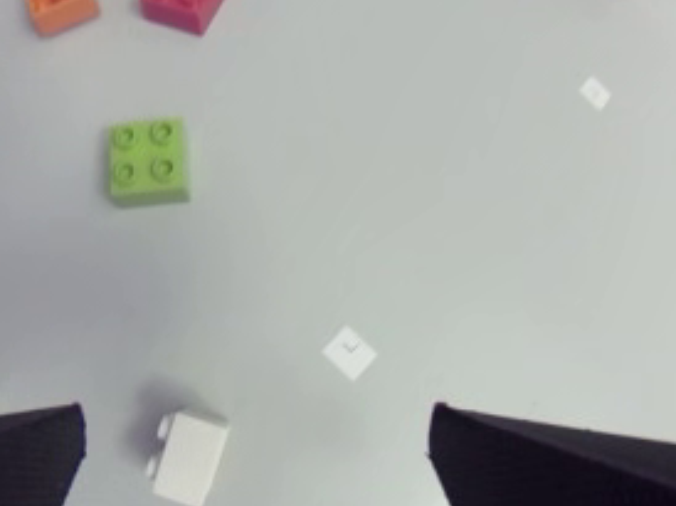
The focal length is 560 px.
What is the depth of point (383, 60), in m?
0.255
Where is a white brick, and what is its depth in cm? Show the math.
Location: (193, 455)
Edge pixels: (156, 448), (218, 466)
Size in pixels = sqrt((218 - 156)**2 + (466 - 448)**2) = 65 px
Actual size ~ 2.3 cm
Depth = focal length * actual size / size in pixels = 560 * 2.3 / 65 = 19.8 cm
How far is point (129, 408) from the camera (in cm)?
22.5
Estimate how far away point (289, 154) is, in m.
0.245
